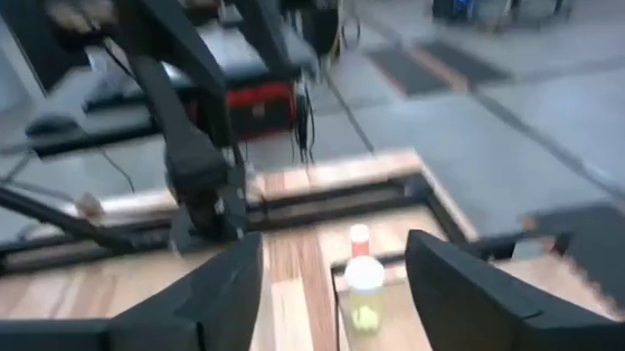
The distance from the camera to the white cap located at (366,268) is 0.256 metres.
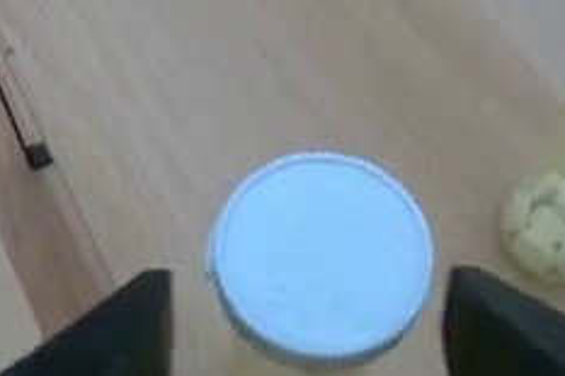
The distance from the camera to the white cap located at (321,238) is 0.093 metres.
